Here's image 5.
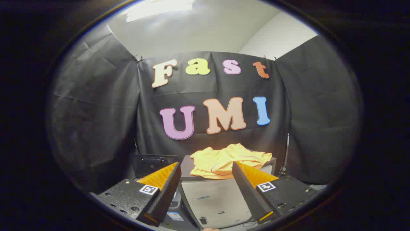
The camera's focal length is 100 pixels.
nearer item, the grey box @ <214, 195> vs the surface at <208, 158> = the grey box @ <214, 195>
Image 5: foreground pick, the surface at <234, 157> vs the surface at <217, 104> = the surface at <234, 157>
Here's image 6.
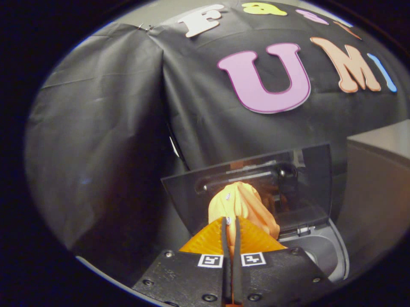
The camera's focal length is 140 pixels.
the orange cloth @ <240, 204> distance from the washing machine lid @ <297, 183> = 15.1 centimeters
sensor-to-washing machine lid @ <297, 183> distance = 20.9 centimeters
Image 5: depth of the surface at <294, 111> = 82.5 centimeters
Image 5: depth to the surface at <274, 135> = 85.9 centimeters
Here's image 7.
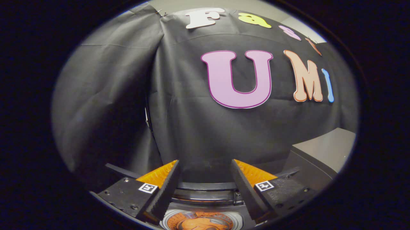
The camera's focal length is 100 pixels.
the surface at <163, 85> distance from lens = 35.4 centimeters
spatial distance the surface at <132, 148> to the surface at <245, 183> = 40.1 centimeters
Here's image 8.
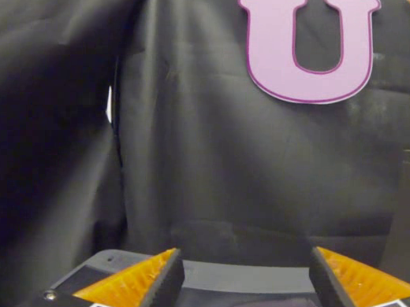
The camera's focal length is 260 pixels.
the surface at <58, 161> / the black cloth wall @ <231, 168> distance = 30.1 centimeters
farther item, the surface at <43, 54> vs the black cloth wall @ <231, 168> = the black cloth wall @ <231, 168>
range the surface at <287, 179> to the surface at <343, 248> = 19.9 centimeters
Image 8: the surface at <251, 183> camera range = 44.2 centimeters
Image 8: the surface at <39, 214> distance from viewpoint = 34.8 centimeters
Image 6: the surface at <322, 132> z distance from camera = 35.4 centimeters
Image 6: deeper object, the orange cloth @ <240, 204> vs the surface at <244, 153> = the surface at <244, 153>
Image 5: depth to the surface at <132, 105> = 72.4 centimeters
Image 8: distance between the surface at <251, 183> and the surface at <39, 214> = 37.3 centimeters
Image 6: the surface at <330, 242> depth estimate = 12.7 centimeters
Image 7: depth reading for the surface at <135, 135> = 33.2 centimeters
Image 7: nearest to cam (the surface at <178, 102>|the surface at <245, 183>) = the surface at <245, 183>
